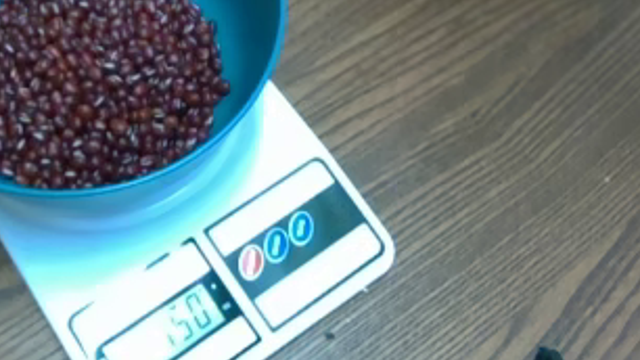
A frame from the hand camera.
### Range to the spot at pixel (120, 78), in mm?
It's 286 millimetres away.

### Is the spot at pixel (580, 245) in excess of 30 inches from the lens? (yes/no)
No

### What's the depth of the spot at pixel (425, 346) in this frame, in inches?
Estimated at 13.1 inches.

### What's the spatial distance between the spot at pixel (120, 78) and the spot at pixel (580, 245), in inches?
It comes to 9.5 inches.

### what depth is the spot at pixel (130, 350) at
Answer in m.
About 0.289 metres from the camera.

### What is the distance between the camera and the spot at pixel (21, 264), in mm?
The depth is 289 millimetres.

